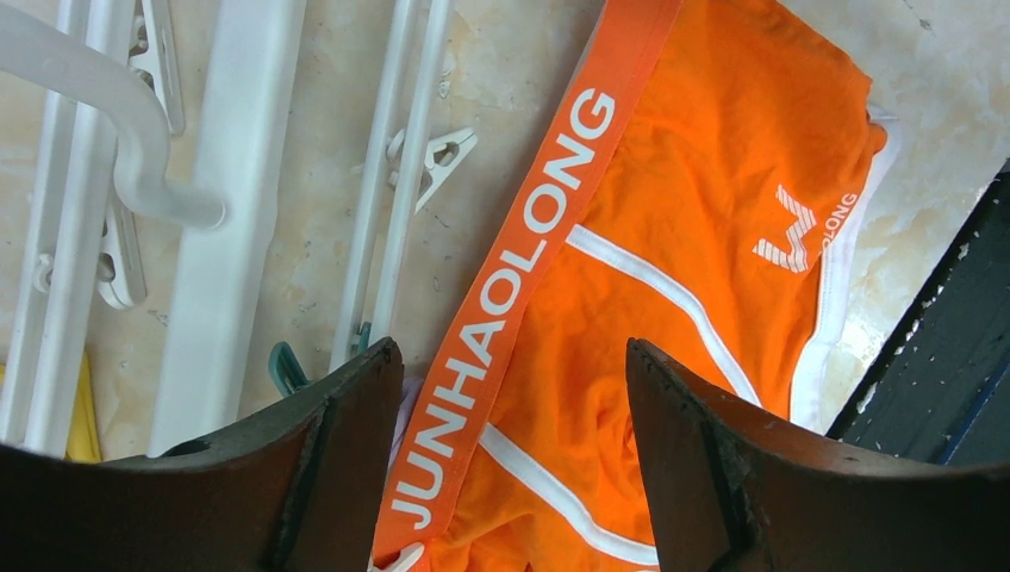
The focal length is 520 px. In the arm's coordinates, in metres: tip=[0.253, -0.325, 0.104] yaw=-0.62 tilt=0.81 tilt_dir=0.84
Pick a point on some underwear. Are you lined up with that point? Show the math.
Underwear: pixel (674, 243)
Where the gripper would land if it went straight down: (496, 322)
Error right in the image ≈ 0.083 m
Error up in the image ≈ 0.032 m
Image right, in the arm's axes = (cos(yaw), sin(yaw)) = (cos(-0.62), sin(-0.62)) = (0.814, -0.581)
Image up, in the arm's axes = (-sin(yaw), cos(yaw)) = (0.581, 0.814)
Move = error right × image right + error up × image up = 0.083 × (0.814, -0.581) + 0.032 × (0.581, 0.814) = (0.086, -0.022) m
Target = tip + move = (0.253, -0.325) + (0.086, -0.022) = (0.339, -0.347) m
Distance to move = √(0.086² + (-0.022)²) = 0.089 m
Lined up (within 0.02 m)? 0.089 ≥ 0.02, so no
